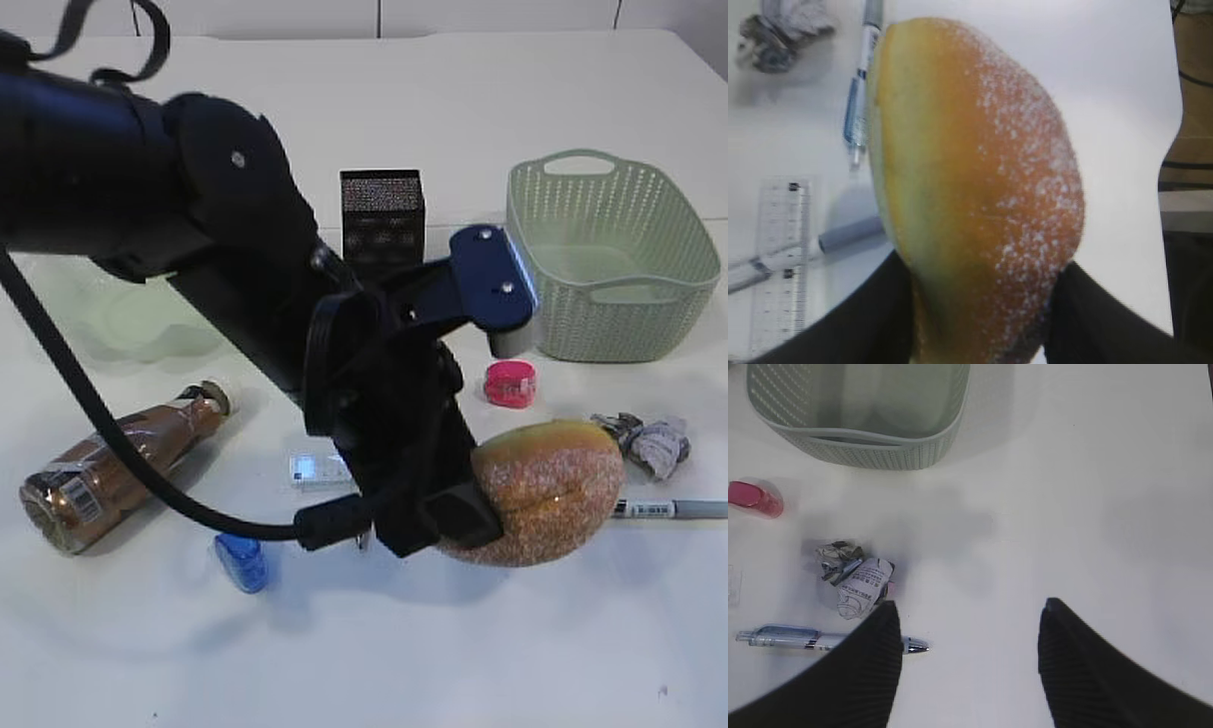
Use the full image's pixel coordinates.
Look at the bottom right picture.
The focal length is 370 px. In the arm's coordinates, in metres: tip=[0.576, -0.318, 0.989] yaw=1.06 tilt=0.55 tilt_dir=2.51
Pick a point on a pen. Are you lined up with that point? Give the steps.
Pen: at (819, 639)
Going straight down, the gripper lands at: (947, 589)
Error right in the picture ~ -0.102 m
Error up in the picture ~ -0.037 m
Picture right, in the arm's axes = (cos(yaw), sin(yaw)) = (cos(1.06), sin(1.06)) = (0.489, 0.872)
Picture up, in the arm's axes = (-sin(yaw), cos(yaw)) = (-0.872, 0.489)
Move = error right * picture right + error up * picture up = -0.102 * (0.489, 0.872) + (-0.037) * (-0.872, 0.489) = (-0.018, -0.107) m
Target = tip + move = (0.576, -0.318) + (-0.018, -0.107) = (0.558, -0.425) m
Distance to move = sqrt((-0.018)**2 + (-0.107)**2) = 0.109 m
Lined up (within 0.02 m)? 0.109 >= 0.02, so no
